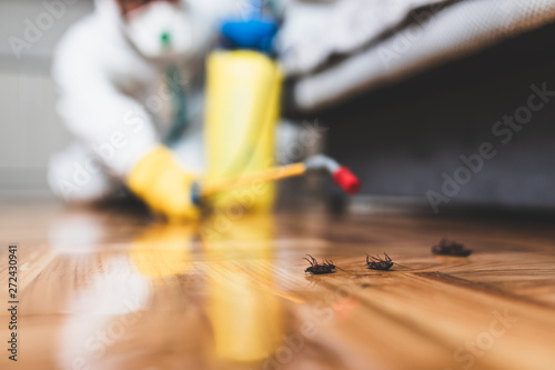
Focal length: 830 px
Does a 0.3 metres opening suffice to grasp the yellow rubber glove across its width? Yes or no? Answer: Yes.
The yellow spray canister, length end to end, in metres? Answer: About 0.5 metres.
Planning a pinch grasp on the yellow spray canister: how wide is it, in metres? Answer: About 0.2 metres.
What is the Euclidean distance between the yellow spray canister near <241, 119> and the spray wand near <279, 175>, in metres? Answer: About 0.3 metres.
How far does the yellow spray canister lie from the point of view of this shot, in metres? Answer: About 2.1 metres.
